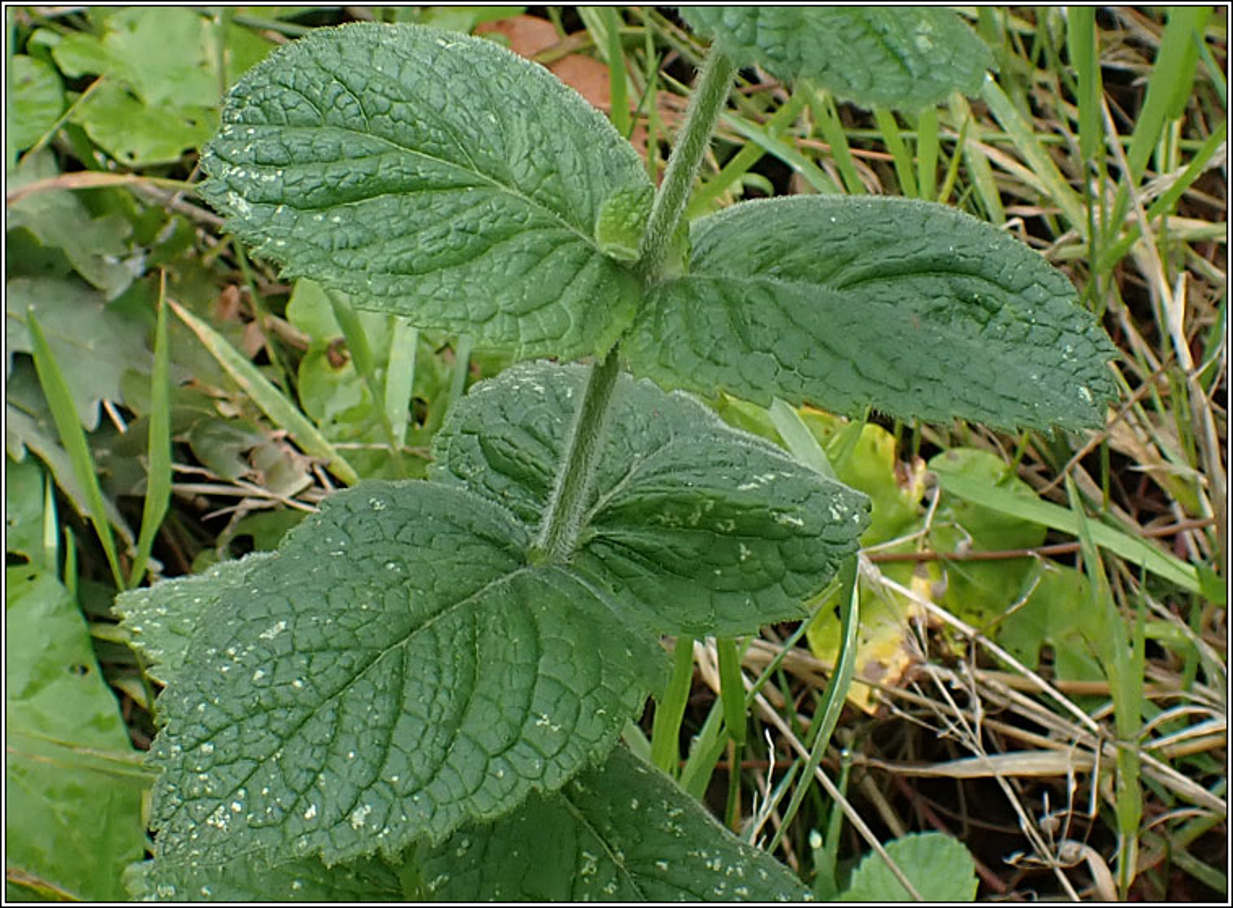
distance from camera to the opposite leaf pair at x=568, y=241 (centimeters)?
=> 19.6
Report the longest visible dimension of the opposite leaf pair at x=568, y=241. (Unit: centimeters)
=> 9.0
